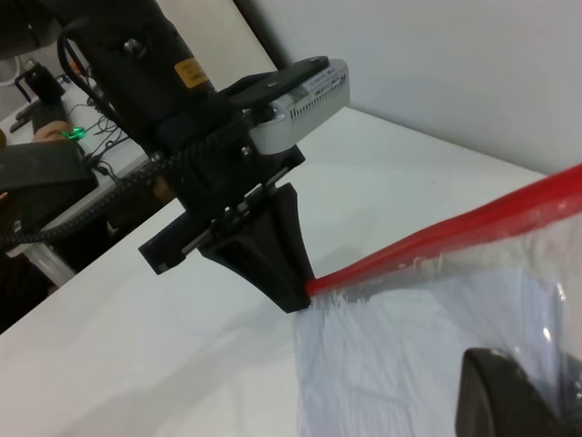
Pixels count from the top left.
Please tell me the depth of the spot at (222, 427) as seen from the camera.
~48.2 cm

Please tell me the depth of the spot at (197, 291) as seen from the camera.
~63.7 cm

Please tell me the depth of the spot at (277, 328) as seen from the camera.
~53.1 cm

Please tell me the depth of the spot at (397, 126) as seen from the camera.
~66.9 cm

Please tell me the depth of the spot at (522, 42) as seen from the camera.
~43.8 cm

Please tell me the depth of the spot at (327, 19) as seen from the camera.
~67.0 cm

